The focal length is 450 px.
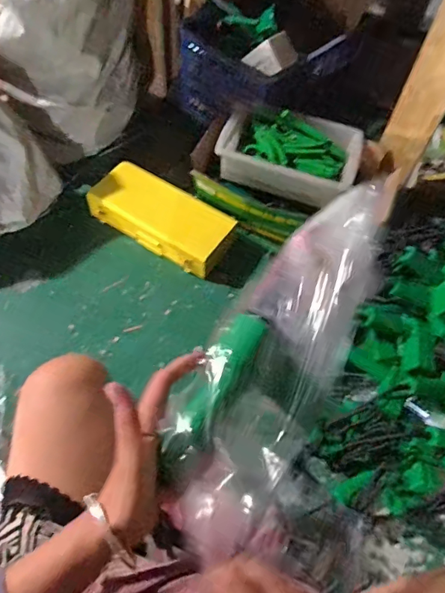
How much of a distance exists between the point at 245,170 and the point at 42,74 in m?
0.51

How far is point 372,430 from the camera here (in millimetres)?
847

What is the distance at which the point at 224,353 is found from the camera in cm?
38.3

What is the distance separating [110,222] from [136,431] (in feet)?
2.91

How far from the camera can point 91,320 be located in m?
1.05

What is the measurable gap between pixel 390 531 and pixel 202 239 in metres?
0.73

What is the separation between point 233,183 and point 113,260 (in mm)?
350

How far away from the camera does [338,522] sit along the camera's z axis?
33.42 inches

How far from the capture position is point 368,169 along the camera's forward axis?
3.898 ft

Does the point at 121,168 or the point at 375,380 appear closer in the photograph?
the point at 375,380

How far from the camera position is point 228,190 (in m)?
1.11

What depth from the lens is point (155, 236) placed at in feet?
3.71

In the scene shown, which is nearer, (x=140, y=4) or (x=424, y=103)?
(x=424, y=103)

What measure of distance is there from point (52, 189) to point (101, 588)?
947mm

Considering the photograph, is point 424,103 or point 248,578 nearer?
point 248,578

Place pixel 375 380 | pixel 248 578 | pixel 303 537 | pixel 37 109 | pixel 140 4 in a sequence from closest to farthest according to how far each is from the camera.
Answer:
pixel 248 578, pixel 303 537, pixel 375 380, pixel 37 109, pixel 140 4

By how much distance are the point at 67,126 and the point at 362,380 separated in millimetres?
956

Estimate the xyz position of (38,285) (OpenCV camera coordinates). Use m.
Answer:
(-0.446, -0.027, 1.103)

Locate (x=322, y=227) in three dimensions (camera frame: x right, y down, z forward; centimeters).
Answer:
(9.5, -6.6, 43.3)

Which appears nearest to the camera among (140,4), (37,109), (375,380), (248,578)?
(248,578)

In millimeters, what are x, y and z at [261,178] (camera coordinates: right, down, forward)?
(93, -283, 1094)

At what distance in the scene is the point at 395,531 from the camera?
2.839 ft

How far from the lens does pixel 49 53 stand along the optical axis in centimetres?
101.4
